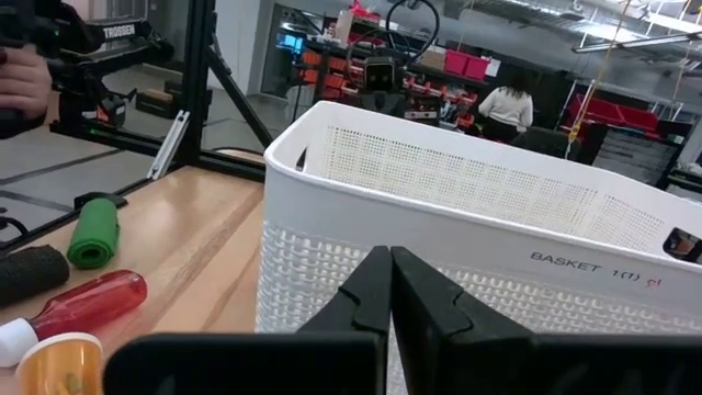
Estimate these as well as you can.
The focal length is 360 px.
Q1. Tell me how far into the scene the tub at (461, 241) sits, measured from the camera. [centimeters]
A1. 14.1 cm

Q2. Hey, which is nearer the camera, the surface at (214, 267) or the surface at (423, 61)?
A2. the surface at (214, 267)

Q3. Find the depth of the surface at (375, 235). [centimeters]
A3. 14.1 cm

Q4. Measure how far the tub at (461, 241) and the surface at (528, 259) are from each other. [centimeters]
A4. 3.0 cm

